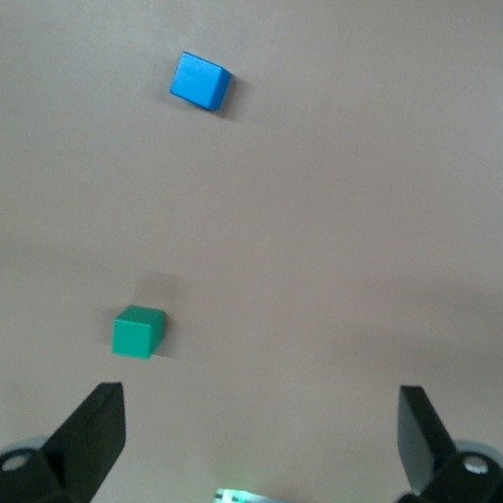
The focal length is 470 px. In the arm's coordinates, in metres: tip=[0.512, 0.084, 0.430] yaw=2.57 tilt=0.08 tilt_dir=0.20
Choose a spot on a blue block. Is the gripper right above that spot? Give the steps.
Blue block: at (202, 81)
Where the gripper would land: (305, 215)
Gap right in the picture ≈ -0.113 m
Gap up in the picture ≈ 0.159 m
Picture right, in the arm's axes = (cos(yaw), sin(yaw)) = (cos(2.57), sin(2.57)) = (-0.841, 0.541)
Picture up, in the arm's axes = (-sin(yaw), cos(yaw)) = (-0.541, -0.841)
Move = gap right × picture right + gap up × picture up = -0.113 × (-0.841, 0.541) + 0.159 × (-0.541, -0.841) = (0.009, -0.195) m
Goal = tip + move = (0.512, 0.084) + (0.009, -0.195) = (0.521, -0.111) m
Distance to move = √(0.009² + (-0.195)²) = 0.195 m
Lined up (within 0.02 m)? 0.195 ≥ 0.02, so no
